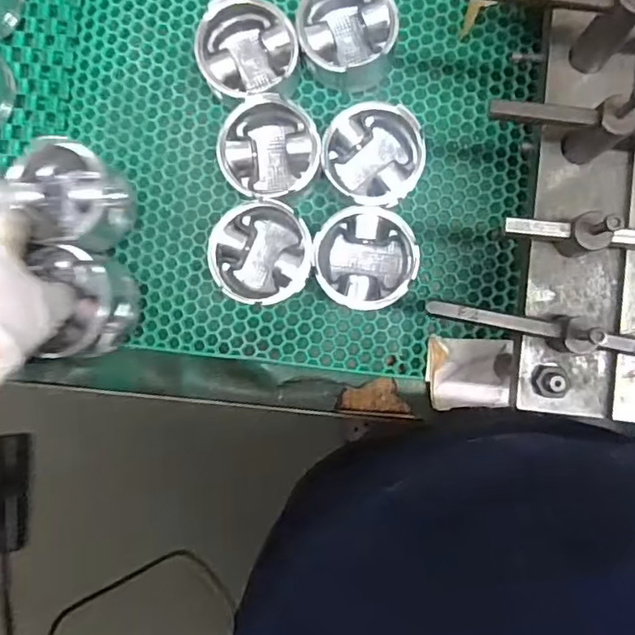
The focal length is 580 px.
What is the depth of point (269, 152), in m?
0.43
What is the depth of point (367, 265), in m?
0.43
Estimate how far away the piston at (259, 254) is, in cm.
45.7
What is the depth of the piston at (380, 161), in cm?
45.8
